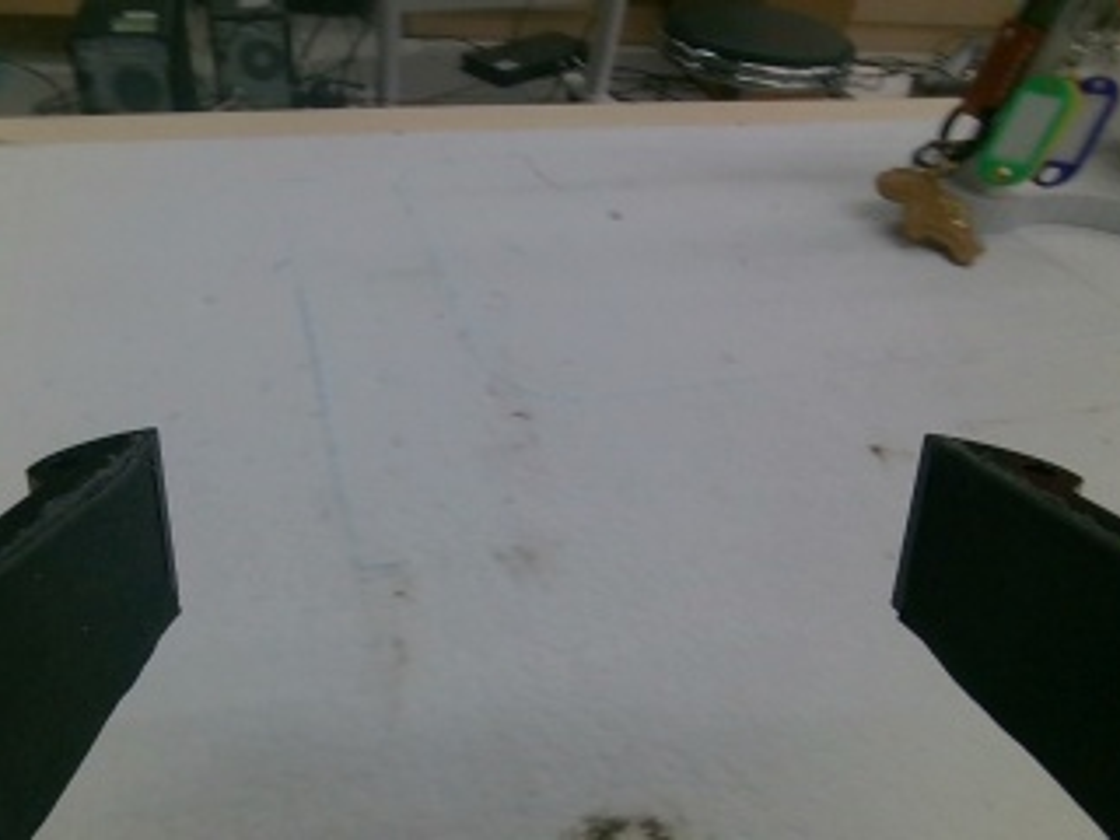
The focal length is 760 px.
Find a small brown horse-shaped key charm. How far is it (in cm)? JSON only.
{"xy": [936, 215], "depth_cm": 34.0}
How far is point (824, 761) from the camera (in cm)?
16.4
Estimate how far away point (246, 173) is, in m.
0.34
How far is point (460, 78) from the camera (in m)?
2.04
